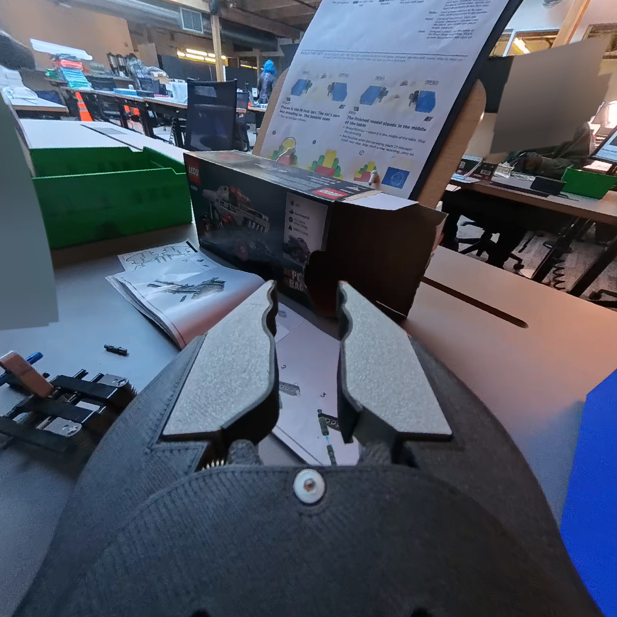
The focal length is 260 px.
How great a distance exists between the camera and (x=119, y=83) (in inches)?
177.74

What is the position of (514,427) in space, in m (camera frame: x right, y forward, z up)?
(0.188, 0.236, -0.109)

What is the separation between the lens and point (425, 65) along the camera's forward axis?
33.6cm

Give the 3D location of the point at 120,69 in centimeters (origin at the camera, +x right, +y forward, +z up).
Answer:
(-347.9, 478.7, 441.2)

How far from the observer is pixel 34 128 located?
3.822 feet

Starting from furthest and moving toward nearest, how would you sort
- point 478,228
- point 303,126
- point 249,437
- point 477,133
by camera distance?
point 478,228 > point 477,133 > point 303,126 > point 249,437

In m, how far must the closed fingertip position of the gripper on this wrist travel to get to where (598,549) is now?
0.205

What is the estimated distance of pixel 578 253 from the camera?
2582 mm

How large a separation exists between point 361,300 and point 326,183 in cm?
23.8

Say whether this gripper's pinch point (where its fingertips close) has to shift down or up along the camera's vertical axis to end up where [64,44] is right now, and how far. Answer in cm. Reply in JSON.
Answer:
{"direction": "up", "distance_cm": 466.4}

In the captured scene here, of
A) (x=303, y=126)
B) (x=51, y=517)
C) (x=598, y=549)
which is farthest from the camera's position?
(x=303, y=126)

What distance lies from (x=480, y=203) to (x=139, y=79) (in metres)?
5.905

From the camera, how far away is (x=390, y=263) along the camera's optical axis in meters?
0.307

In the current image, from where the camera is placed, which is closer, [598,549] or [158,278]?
[598,549]

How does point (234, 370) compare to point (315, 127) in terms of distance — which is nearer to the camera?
point (234, 370)

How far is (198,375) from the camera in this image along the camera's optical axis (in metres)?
0.078

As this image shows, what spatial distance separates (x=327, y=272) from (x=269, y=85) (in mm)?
5928

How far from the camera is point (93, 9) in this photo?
4683 mm

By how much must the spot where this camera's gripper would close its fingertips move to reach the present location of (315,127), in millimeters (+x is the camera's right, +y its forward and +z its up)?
(12, 259, 274)

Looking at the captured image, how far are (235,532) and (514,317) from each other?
1.482 feet

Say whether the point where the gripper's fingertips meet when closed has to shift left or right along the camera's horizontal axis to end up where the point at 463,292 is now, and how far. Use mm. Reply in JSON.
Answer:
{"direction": "right", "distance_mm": 250}

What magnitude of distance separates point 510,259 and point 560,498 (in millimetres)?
2738

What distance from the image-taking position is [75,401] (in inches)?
6.28

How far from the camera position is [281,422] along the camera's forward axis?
0.217 metres

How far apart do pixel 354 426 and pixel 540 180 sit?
1797 mm

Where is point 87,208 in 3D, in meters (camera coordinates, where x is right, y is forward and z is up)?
(-0.333, 0.390, 0.150)
